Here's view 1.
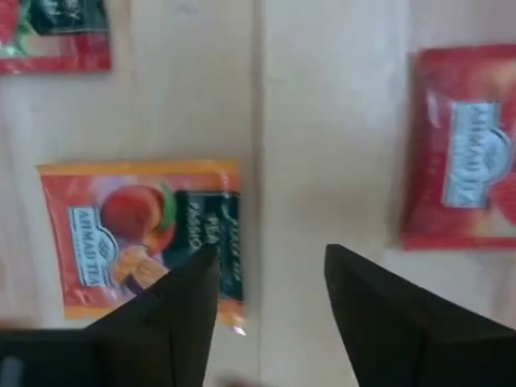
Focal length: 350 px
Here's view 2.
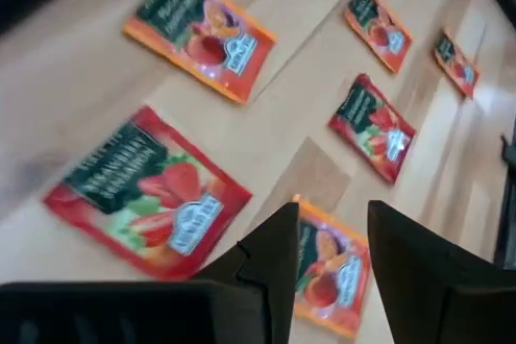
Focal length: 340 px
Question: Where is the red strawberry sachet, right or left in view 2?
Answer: left

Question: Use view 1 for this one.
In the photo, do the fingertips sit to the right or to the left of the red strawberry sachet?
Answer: left

